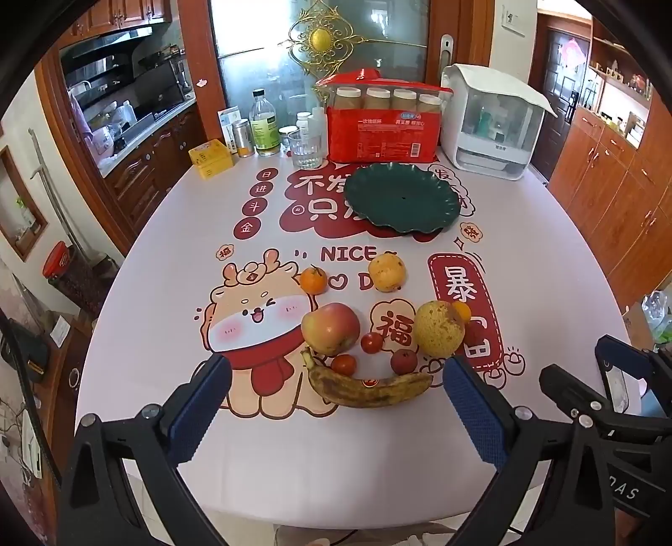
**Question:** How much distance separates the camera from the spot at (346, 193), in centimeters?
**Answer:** 48.2 cm

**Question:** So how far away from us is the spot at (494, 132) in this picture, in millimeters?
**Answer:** 482 mm

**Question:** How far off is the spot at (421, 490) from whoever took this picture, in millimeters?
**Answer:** 217 mm

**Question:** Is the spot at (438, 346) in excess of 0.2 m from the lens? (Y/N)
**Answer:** Y

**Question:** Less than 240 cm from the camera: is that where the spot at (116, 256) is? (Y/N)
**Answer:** Y

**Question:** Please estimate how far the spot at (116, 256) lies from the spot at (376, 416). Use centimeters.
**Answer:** 156.9 cm

